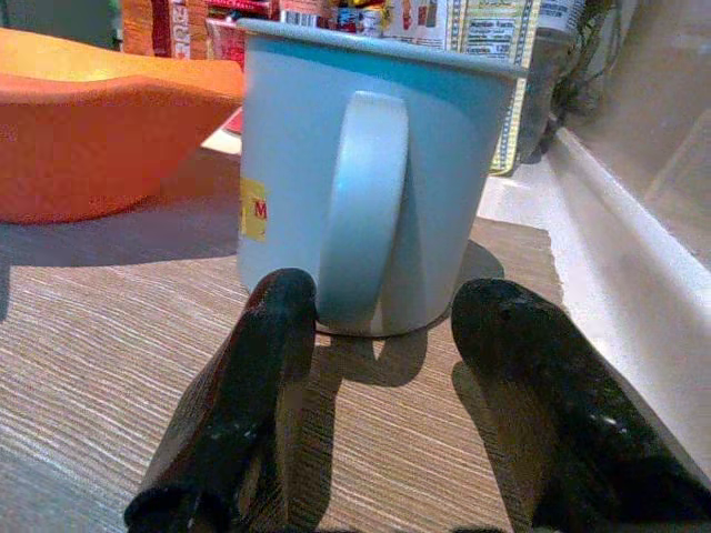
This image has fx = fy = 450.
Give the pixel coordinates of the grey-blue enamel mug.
(371, 178)
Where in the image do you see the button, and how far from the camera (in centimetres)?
I don't see any button in this image.
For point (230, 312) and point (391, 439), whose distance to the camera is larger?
Point (230, 312).
